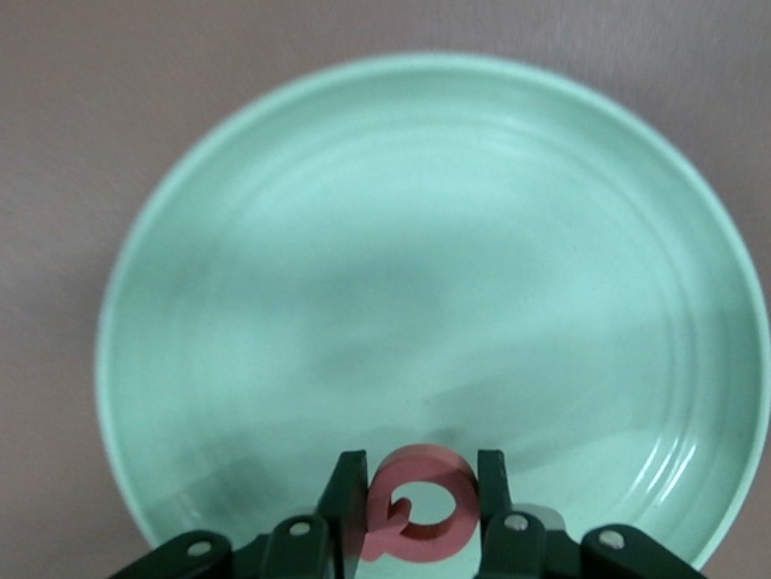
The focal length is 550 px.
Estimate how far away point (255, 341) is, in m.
0.18
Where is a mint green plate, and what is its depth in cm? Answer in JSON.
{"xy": [448, 250], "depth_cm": 17.2}
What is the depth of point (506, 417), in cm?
18.3
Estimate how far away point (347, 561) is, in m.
0.13
